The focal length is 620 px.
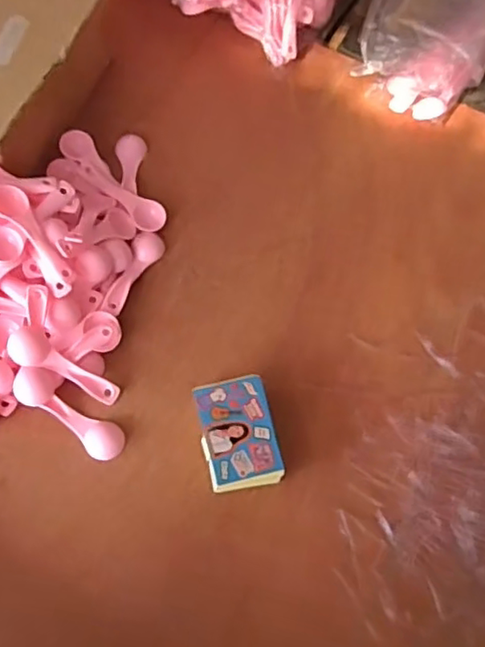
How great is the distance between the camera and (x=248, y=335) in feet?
2.090

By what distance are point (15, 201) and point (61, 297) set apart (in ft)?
0.336

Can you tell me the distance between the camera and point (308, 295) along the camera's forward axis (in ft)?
2.186

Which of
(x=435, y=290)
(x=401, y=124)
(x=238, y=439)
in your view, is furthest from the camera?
(x=401, y=124)

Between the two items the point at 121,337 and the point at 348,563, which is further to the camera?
the point at 121,337

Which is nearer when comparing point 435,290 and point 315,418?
point 315,418

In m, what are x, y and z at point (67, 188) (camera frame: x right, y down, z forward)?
(-0.180, -0.137, 0.627)

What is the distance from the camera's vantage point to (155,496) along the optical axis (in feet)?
1.819

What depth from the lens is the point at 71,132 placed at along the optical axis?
708 mm

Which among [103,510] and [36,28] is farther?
[36,28]

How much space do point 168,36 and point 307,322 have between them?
45.1 centimetres

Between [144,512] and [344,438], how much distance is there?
0.202 meters

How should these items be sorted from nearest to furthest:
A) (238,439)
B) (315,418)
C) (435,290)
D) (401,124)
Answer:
(238,439)
(315,418)
(435,290)
(401,124)

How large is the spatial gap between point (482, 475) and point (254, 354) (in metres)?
0.242

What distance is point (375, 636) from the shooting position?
518mm

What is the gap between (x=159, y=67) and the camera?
0.805 meters

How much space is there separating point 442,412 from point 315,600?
8.64 inches

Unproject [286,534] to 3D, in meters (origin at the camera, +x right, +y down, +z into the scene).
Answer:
(0.038, 0.191, 0.549)

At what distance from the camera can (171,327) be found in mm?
632

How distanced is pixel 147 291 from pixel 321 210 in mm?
224

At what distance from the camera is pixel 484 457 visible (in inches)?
23.73

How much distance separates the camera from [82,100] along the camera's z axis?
74.1 cm

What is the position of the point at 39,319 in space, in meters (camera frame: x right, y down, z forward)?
(-0.194, -0.003, 0.572)
